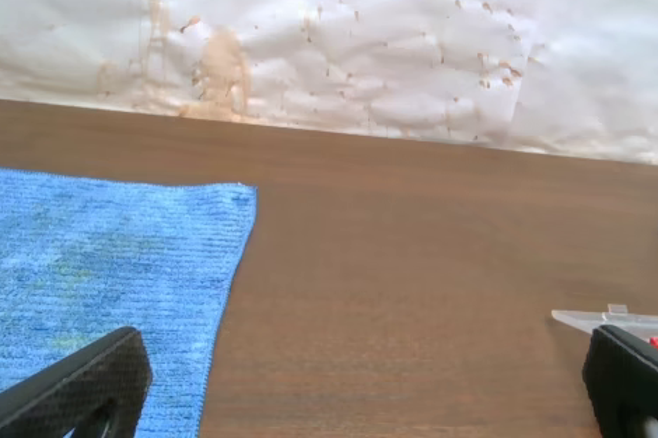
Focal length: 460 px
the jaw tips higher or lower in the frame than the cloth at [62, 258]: lower
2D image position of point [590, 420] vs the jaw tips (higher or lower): lower
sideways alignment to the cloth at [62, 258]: 23 centimetres left
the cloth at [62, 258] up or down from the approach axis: down
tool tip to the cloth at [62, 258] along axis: 19 centimetres
